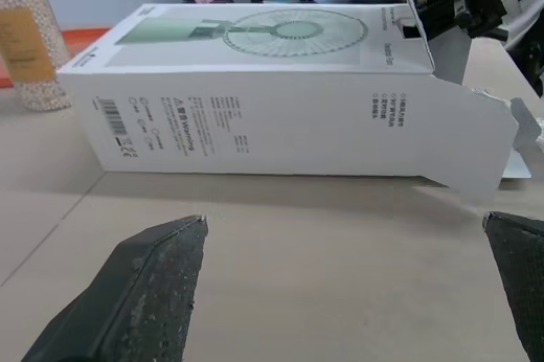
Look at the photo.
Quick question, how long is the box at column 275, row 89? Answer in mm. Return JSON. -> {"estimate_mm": 281}
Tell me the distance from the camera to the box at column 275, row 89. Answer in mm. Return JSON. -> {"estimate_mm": 262}
